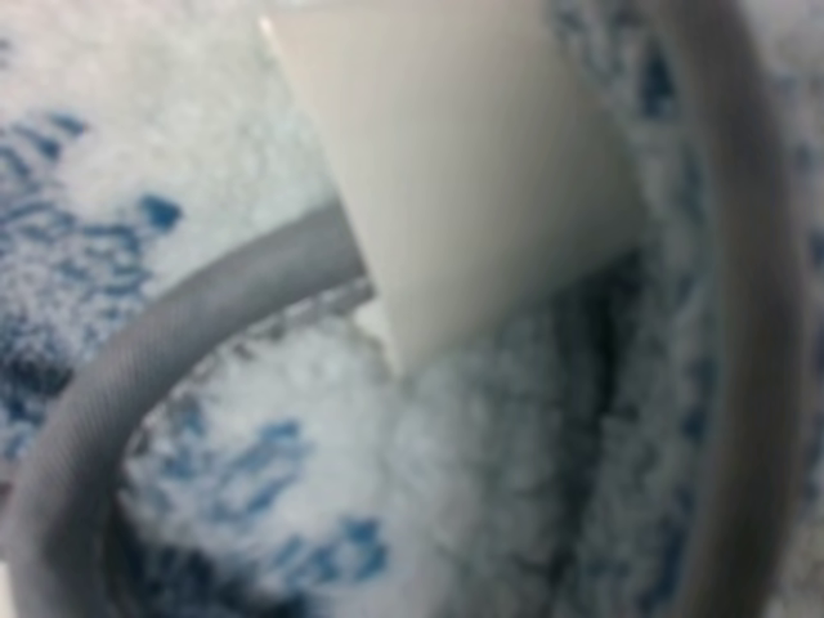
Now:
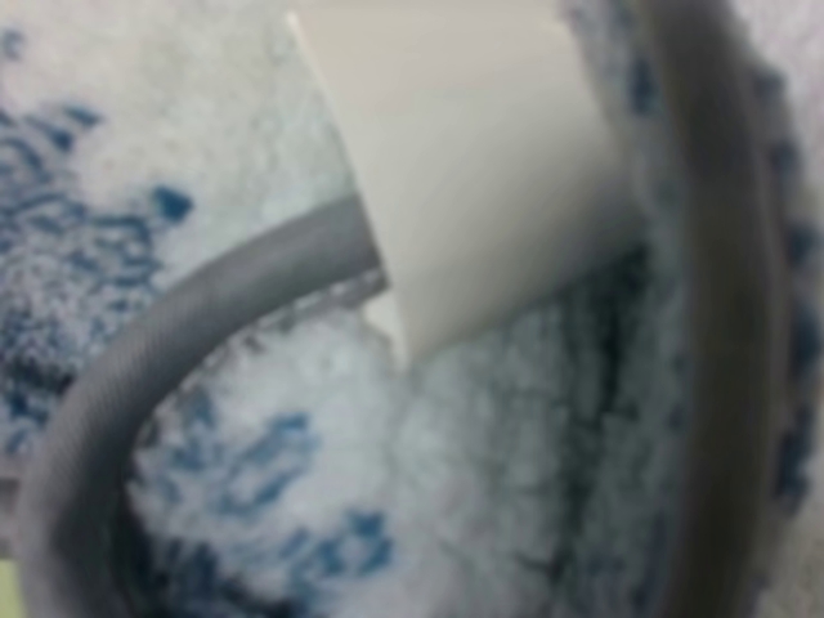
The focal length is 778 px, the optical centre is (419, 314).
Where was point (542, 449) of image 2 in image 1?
moved
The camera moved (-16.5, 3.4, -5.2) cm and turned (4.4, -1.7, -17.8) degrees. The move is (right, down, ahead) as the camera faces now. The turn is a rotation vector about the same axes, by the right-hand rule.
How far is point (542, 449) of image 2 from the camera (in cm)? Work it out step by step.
Same point in image 1: it moved, so can't triangulate
Estimated depth ≈ 8.7 cm
